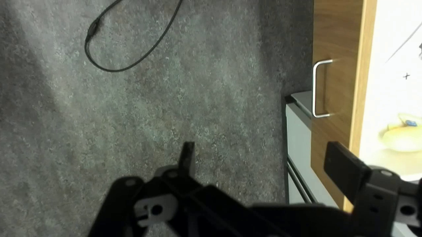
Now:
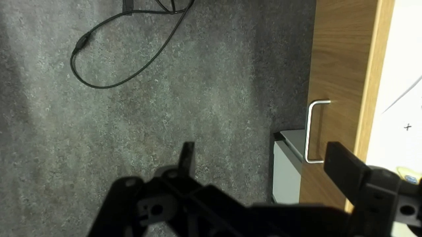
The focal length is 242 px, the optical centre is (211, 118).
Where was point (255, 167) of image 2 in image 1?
[269, 130]
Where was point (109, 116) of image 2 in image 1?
[127, 97]
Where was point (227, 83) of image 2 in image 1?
[235, 52]
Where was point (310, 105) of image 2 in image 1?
[314, 66]
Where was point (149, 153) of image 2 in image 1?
[169, 127]
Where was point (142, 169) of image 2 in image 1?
[164, 143]
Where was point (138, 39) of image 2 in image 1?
[145, 19]
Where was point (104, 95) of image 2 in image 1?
[120, 78]
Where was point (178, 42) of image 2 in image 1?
[184, 17]
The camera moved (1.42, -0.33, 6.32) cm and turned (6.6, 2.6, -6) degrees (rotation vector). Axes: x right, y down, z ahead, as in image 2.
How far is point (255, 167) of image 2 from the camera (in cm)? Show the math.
Same point in image 1: (269, 130)
Lens distortion: small
Without the rotation = (269, 130) rotated by (-6.6, -2.6, 6) degrees = (255, 163)
Shift in y = 163 - 167 = -4 px, too small to triangulate
Depth by eye ≈ 133.0 cm
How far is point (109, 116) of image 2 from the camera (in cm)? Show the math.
Same point in image 1: (127, 97)
Lens distortion: small
Without the rotation = (127, 97) rotated by (-6.6, -2.6, 6) degrees = (116, 115)
Shift in x = 116 - 109 = 7 px, too small to triangulate
Depth by eye ≈ 122.2 cm
